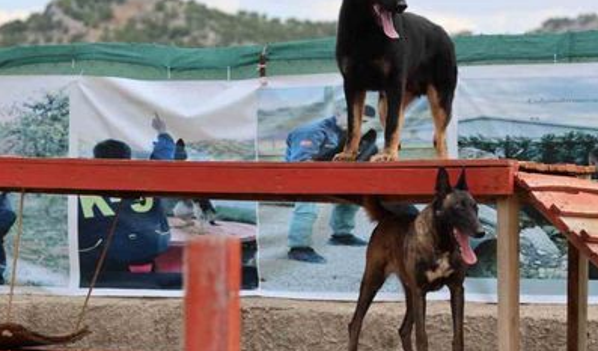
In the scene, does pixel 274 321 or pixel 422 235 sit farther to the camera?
pixel 274 321

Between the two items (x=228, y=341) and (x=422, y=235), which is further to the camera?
(x=422, y=235)

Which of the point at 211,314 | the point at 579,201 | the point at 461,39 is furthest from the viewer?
the point at 461,39

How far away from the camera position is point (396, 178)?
9.07 metres

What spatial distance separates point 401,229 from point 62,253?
4.38m

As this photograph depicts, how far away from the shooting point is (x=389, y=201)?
33.0 ft

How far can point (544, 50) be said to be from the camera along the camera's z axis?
1219 cm

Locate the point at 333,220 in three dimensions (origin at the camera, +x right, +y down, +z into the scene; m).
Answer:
(0.25, 0.33, 12.49)

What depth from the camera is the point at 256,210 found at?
501 inches

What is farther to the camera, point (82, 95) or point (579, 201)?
point (82, 95)

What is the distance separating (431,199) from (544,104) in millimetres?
2677

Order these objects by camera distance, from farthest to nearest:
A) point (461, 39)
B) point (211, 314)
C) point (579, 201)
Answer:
1. point (461, 39)
2. point (579, 201)
3. point (211, 314)

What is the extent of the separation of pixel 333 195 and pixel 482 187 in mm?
992

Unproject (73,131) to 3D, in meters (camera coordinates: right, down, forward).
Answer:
(-1.73, -0.33, 13.13)

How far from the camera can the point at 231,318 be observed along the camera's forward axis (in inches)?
152

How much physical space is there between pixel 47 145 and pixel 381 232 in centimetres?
435

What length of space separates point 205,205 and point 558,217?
187 inches

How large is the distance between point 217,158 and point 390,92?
12.2 ft

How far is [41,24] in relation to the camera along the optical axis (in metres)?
37.4

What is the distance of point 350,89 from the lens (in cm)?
933

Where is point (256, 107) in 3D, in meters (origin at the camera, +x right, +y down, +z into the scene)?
(-0.31, -0.50, 12.81)

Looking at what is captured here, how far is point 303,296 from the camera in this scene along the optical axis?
12582mm

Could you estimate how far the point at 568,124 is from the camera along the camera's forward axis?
12.2 metres
